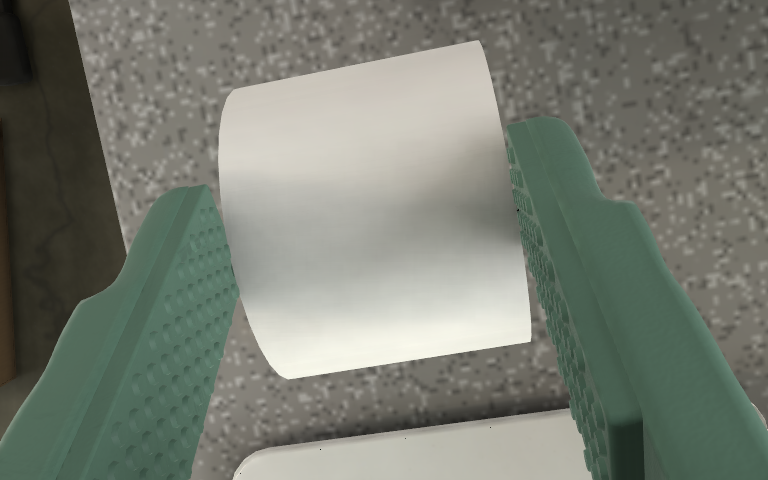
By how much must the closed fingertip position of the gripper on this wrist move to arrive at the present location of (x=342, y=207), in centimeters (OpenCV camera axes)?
(-0.4, 0.5, -0.9)

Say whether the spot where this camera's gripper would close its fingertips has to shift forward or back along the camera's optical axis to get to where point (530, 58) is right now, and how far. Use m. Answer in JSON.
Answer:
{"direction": "forward", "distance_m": 0.144}

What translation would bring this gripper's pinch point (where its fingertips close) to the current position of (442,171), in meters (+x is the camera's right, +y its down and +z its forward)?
(0.014, -0.001, -0.011)

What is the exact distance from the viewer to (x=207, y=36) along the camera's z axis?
0.980 feet

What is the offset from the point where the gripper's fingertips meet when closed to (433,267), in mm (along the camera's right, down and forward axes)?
(13, 17, -8)

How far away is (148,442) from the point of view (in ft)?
0.307

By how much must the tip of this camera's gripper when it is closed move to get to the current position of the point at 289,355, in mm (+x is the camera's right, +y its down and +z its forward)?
(-16, 35, 5)

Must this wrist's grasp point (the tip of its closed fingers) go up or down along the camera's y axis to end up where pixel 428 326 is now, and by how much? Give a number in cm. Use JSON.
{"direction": "down", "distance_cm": 2.8}

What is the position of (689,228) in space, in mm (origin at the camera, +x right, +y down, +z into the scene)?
(122, -5, 295)

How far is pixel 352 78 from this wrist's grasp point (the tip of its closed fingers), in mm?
22

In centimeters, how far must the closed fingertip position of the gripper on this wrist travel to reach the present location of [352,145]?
1.0

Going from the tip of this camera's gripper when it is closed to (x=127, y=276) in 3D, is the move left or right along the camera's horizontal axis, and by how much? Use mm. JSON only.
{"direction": "left", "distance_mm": 36}

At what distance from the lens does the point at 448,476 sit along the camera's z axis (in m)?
0.302

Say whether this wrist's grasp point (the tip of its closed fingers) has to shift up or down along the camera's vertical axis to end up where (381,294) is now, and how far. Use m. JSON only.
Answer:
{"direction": "down", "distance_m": 0.022}

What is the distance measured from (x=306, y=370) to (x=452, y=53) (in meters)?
0.073

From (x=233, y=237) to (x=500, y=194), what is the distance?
50 millimetres

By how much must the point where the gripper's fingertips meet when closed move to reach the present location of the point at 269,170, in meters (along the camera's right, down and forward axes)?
(-0.018, -0.002, -0.006)

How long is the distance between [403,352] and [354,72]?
2.32 inches

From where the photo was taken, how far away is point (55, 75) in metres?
1.120

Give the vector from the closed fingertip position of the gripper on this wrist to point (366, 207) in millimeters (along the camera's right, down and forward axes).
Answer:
(0, 5, -10)
